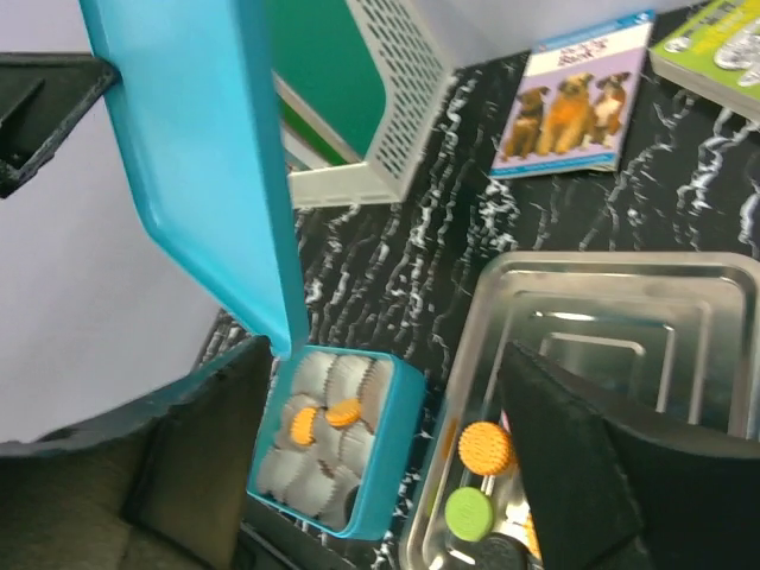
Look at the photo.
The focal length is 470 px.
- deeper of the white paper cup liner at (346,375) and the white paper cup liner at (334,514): The white paper cup liner at (346,375).
